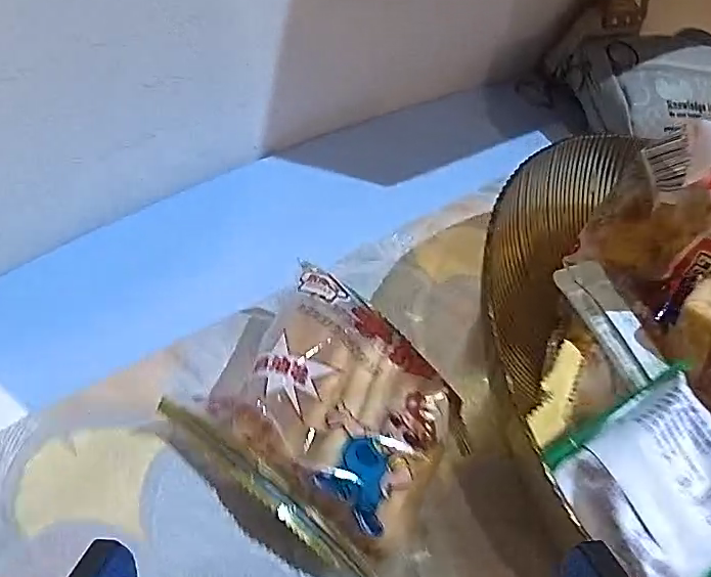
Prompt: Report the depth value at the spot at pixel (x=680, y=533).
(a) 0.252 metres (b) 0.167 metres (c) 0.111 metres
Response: b

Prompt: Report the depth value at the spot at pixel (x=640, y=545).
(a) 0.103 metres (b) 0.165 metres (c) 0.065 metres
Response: b

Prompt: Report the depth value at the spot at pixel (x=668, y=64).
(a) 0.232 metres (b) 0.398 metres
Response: b

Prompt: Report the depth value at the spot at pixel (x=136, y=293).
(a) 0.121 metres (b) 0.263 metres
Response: b

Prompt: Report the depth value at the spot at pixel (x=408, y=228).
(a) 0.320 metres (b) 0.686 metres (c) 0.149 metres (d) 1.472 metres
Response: a

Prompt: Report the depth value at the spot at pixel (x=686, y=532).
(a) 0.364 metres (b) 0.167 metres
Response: b

